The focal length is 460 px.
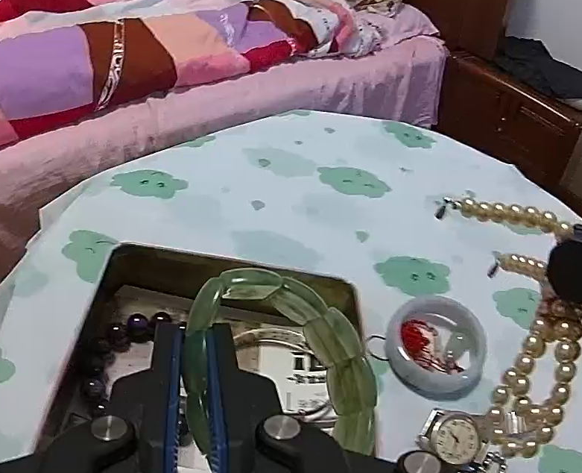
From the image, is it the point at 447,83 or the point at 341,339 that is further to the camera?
the point at 447,83

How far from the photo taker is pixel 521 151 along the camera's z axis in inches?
54.42

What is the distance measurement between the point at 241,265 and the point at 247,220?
10.7 centimetres

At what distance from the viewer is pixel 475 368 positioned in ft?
0.907

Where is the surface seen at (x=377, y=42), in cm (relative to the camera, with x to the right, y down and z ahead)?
(28.4, -57.6, 129.1)

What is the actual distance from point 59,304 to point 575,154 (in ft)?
4.998

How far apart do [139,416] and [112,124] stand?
0.768 m

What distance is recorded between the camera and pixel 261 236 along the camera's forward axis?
35.9 centimetres

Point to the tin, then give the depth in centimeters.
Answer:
[348,295], 27.7 centimeters

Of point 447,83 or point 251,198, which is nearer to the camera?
point 251,198

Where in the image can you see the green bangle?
(303, 339)

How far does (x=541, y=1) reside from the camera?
4.620 ft

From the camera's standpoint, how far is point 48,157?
2.175ft

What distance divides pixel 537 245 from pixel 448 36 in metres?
1.366

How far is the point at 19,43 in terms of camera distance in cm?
66.9

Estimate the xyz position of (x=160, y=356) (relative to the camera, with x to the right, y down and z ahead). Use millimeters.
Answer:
(-29, 28, 100)

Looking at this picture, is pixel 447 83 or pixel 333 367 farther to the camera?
pixel 447 83

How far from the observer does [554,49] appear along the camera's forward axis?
1463 millimetres

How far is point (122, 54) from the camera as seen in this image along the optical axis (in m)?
0.777
